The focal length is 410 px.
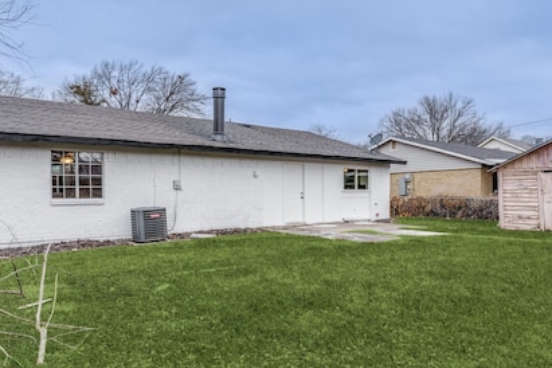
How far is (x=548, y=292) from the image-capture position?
4.79m

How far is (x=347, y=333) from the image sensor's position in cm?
343

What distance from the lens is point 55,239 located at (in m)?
8.98

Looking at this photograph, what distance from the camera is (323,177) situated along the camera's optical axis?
13672 millimetres

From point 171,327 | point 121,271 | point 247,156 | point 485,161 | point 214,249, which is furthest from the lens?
point 485,161

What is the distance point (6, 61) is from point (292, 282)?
3.85 m

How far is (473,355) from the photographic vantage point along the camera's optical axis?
2.96 m

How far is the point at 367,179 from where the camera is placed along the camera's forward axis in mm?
14786

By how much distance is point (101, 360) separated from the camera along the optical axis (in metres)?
2.91

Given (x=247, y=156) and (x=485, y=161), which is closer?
(x=247, y=156)

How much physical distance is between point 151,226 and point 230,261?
3393mm

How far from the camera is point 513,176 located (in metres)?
12.6

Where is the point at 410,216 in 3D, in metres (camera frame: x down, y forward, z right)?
(1.47, 17.95, 5.93)

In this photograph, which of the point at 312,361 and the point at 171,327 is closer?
the point at 312,361

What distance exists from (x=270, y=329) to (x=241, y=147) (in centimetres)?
854

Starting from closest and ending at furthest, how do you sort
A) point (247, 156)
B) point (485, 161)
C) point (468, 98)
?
1. point (247, 156)
2. point (485, 161)
3. point (468, 98)

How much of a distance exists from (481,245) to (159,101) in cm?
2592

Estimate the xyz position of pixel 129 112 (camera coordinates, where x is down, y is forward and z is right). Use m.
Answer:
(-2.27, 13.06, -4.66)

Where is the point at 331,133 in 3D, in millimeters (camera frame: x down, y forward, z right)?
(-5983, 49040, 6586)

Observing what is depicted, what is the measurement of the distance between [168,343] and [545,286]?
461 cm

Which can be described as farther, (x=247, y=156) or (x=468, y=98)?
(x=468, y=98)

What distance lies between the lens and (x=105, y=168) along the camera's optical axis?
9629 millimetres

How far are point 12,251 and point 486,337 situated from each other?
8474 millimetres
